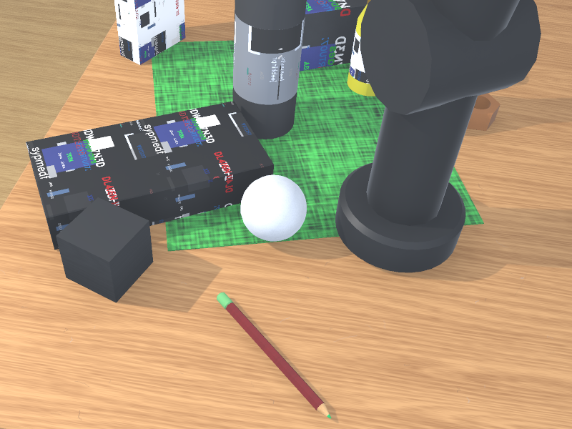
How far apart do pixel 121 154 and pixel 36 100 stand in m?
1.65

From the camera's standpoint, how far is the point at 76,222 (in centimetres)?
48.2

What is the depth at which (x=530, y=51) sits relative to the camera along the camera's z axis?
0.42m

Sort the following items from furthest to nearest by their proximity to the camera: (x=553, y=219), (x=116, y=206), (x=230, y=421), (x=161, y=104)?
(x=161, y=104) > (x=553, y=219) > (x=116, y=206) > (x=230, y=421)

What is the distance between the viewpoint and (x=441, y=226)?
1.711 feet

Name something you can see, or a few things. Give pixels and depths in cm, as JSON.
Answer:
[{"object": "cube", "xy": [106, 249], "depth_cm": 46.7}, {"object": "box", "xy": [150, 166], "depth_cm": 54.2}, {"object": "pencil", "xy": [273, 354], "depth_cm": 46.2}, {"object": "ball", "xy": [273, 208], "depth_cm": 50.8}]

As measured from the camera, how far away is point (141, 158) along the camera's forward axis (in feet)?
1.80

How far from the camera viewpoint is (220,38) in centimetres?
75.4

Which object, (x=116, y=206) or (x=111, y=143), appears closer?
(x=116, y=206)

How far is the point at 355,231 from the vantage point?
521 millimetres

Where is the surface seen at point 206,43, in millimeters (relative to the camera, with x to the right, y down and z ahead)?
(-87, -188, 743)

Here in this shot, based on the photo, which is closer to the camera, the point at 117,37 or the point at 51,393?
the point at 51,393

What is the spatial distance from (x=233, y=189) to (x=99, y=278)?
0.14 metres

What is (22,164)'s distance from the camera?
6.054 feet

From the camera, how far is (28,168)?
58.4 centimetres

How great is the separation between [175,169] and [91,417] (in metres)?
0.20

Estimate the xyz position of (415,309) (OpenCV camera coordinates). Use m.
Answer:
(0.097, 0.072, 0.508)

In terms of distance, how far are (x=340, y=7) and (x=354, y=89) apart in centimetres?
8.3
